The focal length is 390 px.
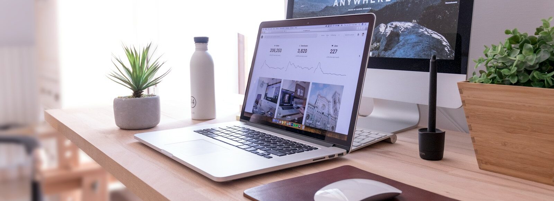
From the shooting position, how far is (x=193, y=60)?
1.09m

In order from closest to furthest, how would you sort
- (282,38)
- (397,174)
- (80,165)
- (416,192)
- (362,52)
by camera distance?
1. (416,192)
2. (397,174)
3. (362,52)
4. (282,38)
5. (80,165)

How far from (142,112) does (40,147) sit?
201 cm

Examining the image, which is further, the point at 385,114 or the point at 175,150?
the point at 385,114

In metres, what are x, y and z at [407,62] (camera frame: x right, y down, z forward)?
(0.31, -0.09, 0.92)

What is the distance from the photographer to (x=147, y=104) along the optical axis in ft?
3.26

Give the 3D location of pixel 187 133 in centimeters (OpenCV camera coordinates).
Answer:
(-20, 8, 88)

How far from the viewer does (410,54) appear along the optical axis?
3.01ft

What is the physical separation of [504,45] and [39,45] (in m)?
2.94

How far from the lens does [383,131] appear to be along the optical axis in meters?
0.91

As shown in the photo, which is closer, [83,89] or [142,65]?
[142,65]

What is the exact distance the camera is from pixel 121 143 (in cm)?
85

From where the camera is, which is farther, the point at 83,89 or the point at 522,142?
the point at 83,89

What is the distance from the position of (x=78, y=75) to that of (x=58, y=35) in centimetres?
31

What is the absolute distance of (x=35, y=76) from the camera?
278 centimetres

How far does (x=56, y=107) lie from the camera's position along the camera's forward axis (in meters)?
2.82

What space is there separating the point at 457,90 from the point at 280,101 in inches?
15.3

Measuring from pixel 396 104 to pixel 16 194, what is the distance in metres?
2.51

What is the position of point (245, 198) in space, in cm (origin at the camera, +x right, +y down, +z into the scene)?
(-4, 13, 52)

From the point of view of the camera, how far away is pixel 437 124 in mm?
1096

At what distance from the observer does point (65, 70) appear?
275cm

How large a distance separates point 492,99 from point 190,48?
2598 mm

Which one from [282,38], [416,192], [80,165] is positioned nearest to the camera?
[416,192]
